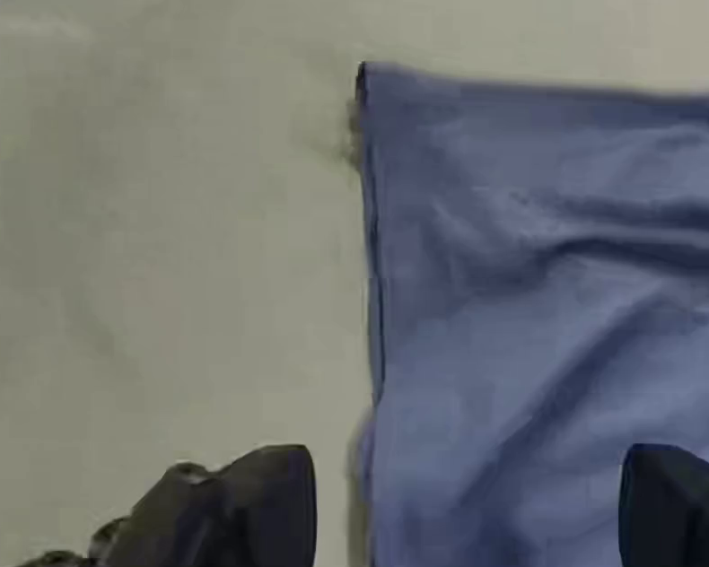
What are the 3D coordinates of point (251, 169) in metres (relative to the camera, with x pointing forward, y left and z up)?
(0.276, 0.058, 0.062)

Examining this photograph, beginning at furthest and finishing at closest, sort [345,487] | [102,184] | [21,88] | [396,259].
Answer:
[21,88] > [102,184] > [396,259] > [345,487]

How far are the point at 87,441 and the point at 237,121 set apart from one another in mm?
208

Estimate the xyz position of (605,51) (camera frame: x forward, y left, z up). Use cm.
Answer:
(36.7, -20.9, 19.8)

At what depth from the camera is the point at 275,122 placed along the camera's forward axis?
1.003ft

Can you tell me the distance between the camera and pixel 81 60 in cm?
40.4

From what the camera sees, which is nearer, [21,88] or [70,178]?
[70,178]

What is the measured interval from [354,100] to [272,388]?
0.202 meters

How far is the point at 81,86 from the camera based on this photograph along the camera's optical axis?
0.367 m

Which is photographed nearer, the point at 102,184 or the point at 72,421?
the point at 72,421

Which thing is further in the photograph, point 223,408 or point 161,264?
point 161,264

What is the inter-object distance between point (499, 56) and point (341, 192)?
201mm

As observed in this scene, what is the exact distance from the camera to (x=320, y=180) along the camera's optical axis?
10.49 inches

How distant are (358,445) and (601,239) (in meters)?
0.138

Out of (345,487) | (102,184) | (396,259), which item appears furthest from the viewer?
(102,184)

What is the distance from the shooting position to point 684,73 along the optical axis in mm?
342

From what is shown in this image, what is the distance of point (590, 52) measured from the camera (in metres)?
0.365

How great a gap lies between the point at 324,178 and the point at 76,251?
13.8 cm

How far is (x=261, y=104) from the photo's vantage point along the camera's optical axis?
12.62 inches

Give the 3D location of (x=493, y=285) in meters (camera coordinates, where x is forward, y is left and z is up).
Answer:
(0.207, -0.057, -0.001)

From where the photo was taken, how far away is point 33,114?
34.6 centimetres

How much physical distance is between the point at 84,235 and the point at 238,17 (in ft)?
0.950

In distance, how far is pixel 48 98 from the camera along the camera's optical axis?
361 mm
